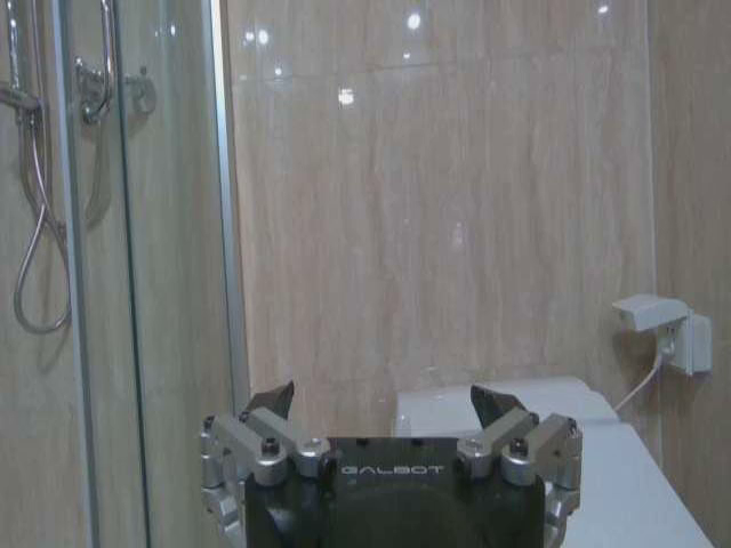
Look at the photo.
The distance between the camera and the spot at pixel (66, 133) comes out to 50 cm.
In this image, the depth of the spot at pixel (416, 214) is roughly 93 cm.
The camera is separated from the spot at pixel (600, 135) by 91 cm.
